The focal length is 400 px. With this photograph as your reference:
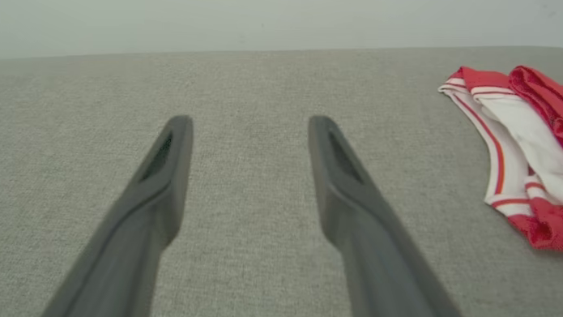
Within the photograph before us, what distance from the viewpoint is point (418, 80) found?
386mm

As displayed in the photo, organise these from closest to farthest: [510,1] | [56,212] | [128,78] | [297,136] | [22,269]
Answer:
1. [22,269]
2. [56,212]
3. [297,136]
4. [128,78]
5. [510,1]

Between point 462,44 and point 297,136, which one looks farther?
point 462,44

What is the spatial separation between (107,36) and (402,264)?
739mm

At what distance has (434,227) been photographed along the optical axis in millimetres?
247

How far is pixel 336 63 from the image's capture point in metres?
0.431

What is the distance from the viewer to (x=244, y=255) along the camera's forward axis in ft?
0.769

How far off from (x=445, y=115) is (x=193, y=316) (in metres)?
0.249

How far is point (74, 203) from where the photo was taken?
268 millimetres

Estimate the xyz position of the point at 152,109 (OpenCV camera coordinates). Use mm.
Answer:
(-121, -45, 358)

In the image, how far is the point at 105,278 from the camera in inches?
2.70

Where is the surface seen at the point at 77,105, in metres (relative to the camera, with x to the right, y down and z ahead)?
(-0.203, -0.051, 0.372)

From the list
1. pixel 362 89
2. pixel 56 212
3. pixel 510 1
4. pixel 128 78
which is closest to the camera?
pixel 56 212

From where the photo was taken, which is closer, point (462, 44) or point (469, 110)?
point (469, 110)

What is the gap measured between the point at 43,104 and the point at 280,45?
407 millimetres

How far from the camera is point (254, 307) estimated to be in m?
0.213

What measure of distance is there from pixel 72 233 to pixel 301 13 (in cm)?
51.4

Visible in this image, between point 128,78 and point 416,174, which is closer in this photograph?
point 416,174

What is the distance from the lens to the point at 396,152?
298 mm

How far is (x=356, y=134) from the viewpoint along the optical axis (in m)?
0.317

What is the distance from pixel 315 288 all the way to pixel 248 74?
0.254 m

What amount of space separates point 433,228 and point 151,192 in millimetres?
203

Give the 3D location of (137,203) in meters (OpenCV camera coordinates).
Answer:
(-0.030, 0.009, 0.081)
